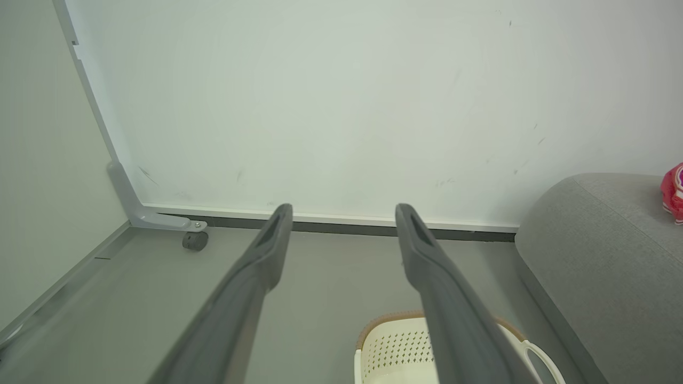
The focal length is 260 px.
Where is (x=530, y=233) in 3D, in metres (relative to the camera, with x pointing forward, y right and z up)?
(0.612, 0.454, -0.074)

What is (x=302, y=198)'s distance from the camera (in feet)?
2.436

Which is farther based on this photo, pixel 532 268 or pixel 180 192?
pixel 180 192

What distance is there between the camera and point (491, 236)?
2.661 ft

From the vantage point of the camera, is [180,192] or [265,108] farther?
[180,192]

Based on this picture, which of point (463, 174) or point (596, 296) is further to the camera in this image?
point (463, 174)

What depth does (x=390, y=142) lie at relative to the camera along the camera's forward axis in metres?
0.650

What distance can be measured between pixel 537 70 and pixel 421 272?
2.286 feet

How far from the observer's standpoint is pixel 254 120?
0.619 m

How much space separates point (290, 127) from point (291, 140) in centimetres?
3.3

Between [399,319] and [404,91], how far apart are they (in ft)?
1.587

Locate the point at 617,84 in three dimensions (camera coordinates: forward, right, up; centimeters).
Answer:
(56.4, 64.5, 28.1)

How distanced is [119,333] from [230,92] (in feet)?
1.891

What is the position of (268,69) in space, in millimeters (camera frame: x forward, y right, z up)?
(559, -164, 295)

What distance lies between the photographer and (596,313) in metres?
0.436

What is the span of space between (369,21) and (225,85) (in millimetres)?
343

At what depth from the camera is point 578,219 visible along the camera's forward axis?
500mm

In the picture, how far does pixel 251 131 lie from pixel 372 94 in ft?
1.006

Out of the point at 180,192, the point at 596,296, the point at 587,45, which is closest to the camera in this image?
the point at 596,296

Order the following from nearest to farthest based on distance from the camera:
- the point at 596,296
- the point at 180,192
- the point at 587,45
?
1. the point at 596,296
2. the point at 587,45
3. the point at 180,192

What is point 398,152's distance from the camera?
0.666 meters

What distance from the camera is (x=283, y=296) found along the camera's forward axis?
0.624 metres

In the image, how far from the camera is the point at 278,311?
0.591 meters
